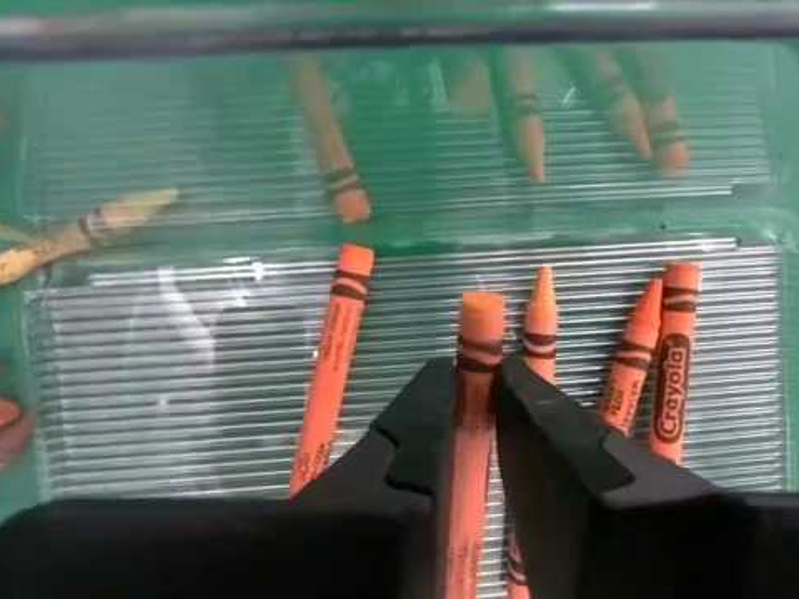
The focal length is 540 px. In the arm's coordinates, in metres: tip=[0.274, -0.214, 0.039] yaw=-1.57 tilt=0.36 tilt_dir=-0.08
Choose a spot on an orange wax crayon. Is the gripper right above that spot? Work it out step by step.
Orange wax crayon: at (471, 415)
Going straight down, the gripper lands at: (465, 362)
Offset right in the picture: about -0.004 m
Offset up in the picture: about -0.003 m
Picture right, in the arm's axes = (cos(yaw), sin(yaw)) = (cos(-1.57), sin(-1.57)) = (0.001, -1.000)
Picture up, in the arm's axes = (-sin(yaw), cos(yaw)) = (1.000, 0.001)
Move = offset right * picture right + offset up * picture up = -0.004 * (0.001, -1.000) + (-0.003) * (1.000, 0.001) = (-0.003, 0.004) m
New position = tip + move = (0.274, -0.214) + (-0.003, 0.004) = (0.271, -0.210) m
Length of the move = sqrt((-0.003)^2 + 0.004^2) = 0.005 m
Lined up (within 0.02 m)? 0.005 < 0.02, so yes
